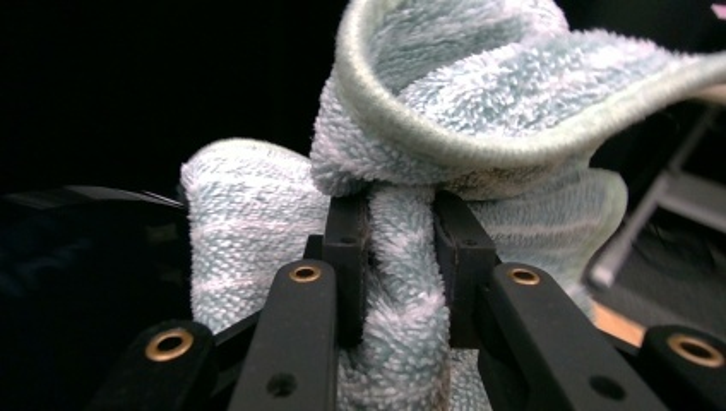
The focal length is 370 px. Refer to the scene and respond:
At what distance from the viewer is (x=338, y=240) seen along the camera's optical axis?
0.265 ft

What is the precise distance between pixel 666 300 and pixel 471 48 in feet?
5.41

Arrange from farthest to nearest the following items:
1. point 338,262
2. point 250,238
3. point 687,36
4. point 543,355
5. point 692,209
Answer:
1. point 692,209
2. point 687,36
3. point 250,238
4. point 338,262
5. point 543,355

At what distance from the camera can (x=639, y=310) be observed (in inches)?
49.34

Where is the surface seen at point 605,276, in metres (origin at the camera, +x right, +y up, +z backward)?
(0.902, -0.259, -1.364)

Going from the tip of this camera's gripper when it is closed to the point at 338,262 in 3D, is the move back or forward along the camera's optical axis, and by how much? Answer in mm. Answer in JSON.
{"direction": "back", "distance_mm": 34}

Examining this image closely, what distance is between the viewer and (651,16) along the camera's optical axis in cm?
114.7

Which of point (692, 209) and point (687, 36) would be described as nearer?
point (687, 36)

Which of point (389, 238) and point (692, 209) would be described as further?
point (692, 209)

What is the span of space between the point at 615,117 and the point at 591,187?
0.03 metres

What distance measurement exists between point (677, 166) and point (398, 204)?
1678mm

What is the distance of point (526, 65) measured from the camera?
0.09 m

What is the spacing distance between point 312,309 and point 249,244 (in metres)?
0.04

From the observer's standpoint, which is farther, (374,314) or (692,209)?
(692,209)

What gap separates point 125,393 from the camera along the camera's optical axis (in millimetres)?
49

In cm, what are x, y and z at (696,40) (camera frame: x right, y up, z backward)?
(96.0, 47.8, -106.1)

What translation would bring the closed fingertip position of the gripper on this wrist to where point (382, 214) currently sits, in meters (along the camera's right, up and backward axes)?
(-0.004, 0.006, 0.019)

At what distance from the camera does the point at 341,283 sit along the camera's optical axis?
0.08m

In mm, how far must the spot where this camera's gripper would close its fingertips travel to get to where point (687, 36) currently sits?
1413

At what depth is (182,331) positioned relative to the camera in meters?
0.06

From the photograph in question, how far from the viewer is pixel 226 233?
0.10m

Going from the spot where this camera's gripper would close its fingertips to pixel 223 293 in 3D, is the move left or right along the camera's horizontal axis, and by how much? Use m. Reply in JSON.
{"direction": "left", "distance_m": 0.045}

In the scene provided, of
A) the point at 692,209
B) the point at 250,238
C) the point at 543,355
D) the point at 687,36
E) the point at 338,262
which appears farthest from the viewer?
the point at 692,209

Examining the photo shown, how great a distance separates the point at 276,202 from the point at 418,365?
0.196 feet

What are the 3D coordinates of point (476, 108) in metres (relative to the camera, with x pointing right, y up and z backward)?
(0.027, 0.023, -0.088)

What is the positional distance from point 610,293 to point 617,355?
1.54 m

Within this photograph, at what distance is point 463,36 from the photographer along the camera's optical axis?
0.10 metres
